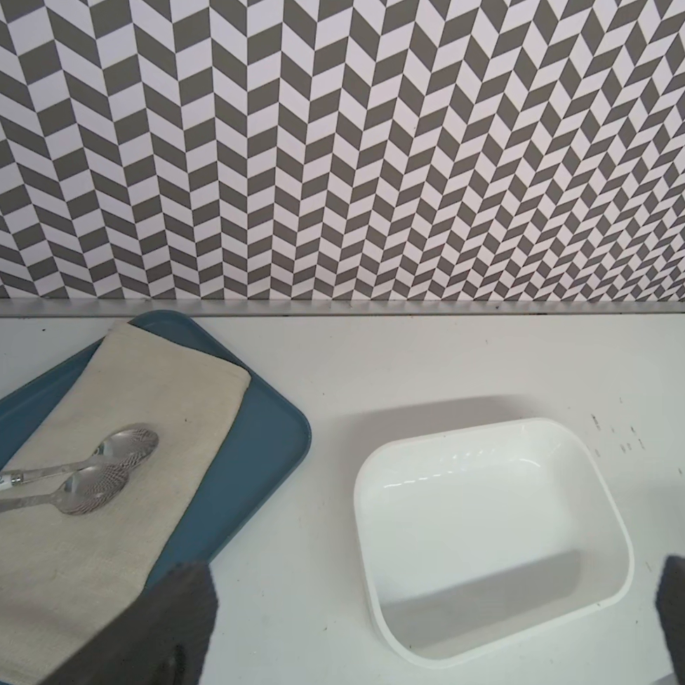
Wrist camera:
Prompt: Tell me the sideways distance I'd have to cover to line up with the blue tray at 262,457.
(a) left: 12.7 centimeters (b) right: 12.7 centimeters
Response: (a) left: 12.7 centimeters

Prompt: Going 50 centimeters along the direction the fingers point: short of the blue tray at 262,457 still?
(a) No (b) Yes
Response: (a) No

